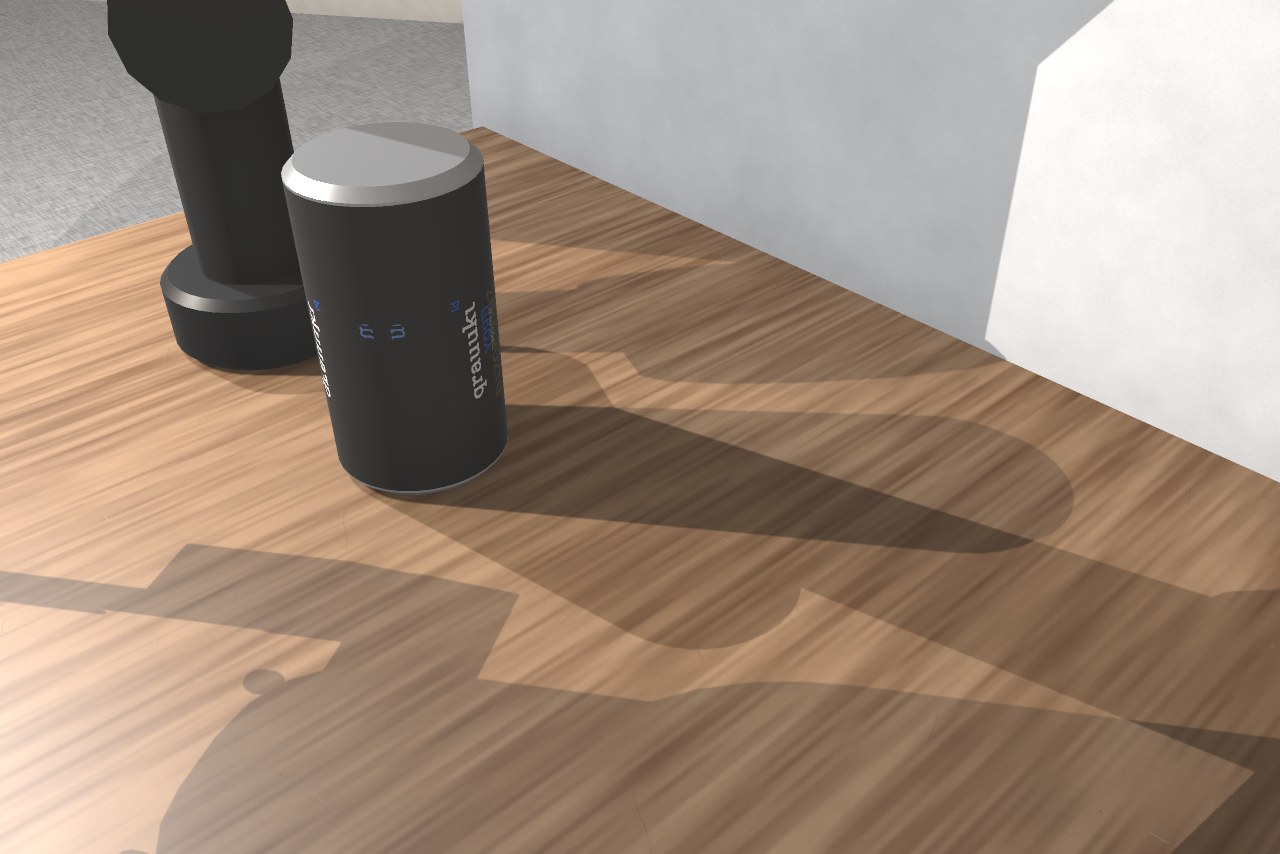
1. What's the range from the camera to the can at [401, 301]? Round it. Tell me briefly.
Depth: 35 cm.
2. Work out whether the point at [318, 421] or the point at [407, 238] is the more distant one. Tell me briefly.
The point at [318, 421] is more distant.
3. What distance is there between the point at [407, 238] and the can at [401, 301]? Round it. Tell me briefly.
Roughly 2 cm.
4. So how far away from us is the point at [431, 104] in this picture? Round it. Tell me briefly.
Estimated at 282 cm.
